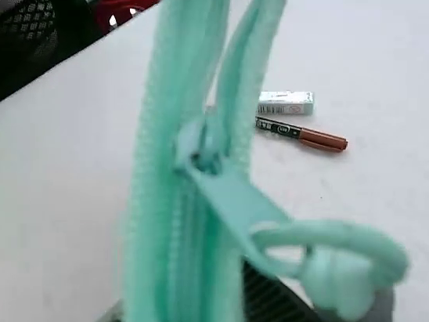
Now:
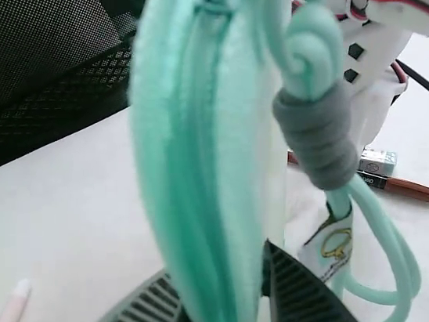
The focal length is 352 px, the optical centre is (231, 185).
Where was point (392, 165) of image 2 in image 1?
[311, 104]
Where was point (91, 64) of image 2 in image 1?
[6, 21]
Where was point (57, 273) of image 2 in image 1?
[10, 247]
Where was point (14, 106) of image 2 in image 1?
out of view
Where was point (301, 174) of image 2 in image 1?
hidden
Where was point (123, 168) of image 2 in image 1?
[57, 136]
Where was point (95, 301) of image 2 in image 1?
[51, 267]
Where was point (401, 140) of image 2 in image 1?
[320, 79]
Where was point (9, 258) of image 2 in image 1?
out of view
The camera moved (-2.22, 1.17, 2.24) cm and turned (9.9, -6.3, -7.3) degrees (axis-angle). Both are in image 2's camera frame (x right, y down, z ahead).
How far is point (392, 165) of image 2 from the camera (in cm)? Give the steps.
In image 1: (311, 104)
Lens distortion: small
Without the rotation = (311, 104) rotated by (-9.9, 6.3, 7.3) degrees = (357, 178)
Shift in x = 357 - 392 = -35 px
Pixels from centre = 357 - 231 = 126 px
Depth = (focal length × move right - pixels from centre × move ahead) / shift = (352 × (-2.22) - 126 × 2.24) / (-35) = (-781.44 - 282.24) / (-35) = -1063.68 / (-35) = 30.4 cm
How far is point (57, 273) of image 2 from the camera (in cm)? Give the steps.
In image 1: (10, 247)
Lens distortion: small
Without the rotation = (10, 247) rotated by (-9.9, 6.3, 7.3) degrees = (44, 280)
Shift in x = 44 - 57 = -13 px
Pixels from centre = 44 - 231 = -187 px
Depth = (focal length × move right - pixels from centre × move ahead) / shift = (352 × (-2.22) - (-187) × 2.24) / (-13) = (-781.44 - (-418.88)) / (-13) = -362.56 / (-13) = 27.9 cm
